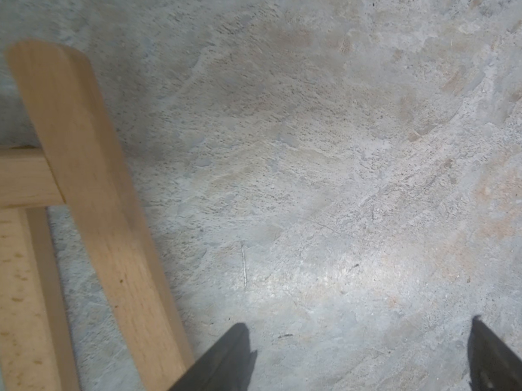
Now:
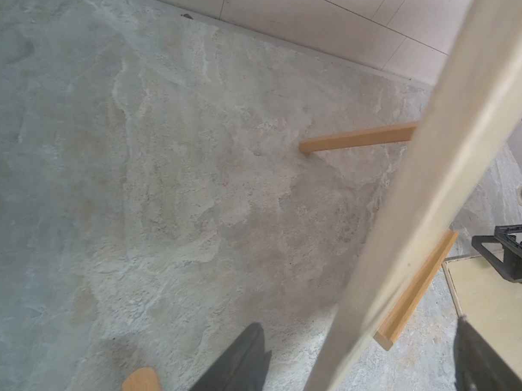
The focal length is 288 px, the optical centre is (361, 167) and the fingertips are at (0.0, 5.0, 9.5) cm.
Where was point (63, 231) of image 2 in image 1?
out of view
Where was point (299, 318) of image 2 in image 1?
[362, 102]
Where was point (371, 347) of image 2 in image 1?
[454, 191]
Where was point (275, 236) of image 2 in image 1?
out of view
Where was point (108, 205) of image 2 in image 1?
out of view
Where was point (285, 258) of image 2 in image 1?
out of view
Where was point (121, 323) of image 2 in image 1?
out of view
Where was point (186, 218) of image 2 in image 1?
out of view
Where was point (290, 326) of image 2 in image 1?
[345, 108]
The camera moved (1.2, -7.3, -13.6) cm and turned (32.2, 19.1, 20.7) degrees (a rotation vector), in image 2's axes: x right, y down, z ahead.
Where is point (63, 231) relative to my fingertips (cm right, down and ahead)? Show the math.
Match in image 1: out of view, so can't triangulate
Estimated depth ≈ 21.9 cm
Right of the camera ≈ -22.7 cm
Down from the camera ≈ 4.5 cm
Offset = (right, down, depth) − fingertips = (-22.7, 4.5, 21.9) − (0.0, 5.0, 9.5) = (-22.7, -0.5, 12.4) cm
Between the fingers? no
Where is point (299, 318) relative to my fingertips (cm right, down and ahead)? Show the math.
Match in image 1: (362, 102)
Lens distortion: small
Corrected for the turn = (362, 102) rotated by (-32.2, -19.1, -20.7) degrees = (266, 292)
Shift in x = 266 − 299 = -33 px
Pixels from centre = 266 − 361 = -95 px
Depth = (focal length × move right − pixels from centre × move ahead) ÷ shift = (288 × 1.2 − (-95) × (-13.6)) ÷ (-33) = (345.6 − 1292) ÷ (-33) = -946.4 ÷ (-33) = 28.7 cm
Right of the camera ≈ -6.0 cm
Down from the camera ≈ 14.0 cm
Offset = (right, down, depth) − fingertips = (-6.0, 14.0, 28.7) − (0.0, 5.0, 9.5) = (-6.0, 9.0, 19.2) cm
Between the fingers? no
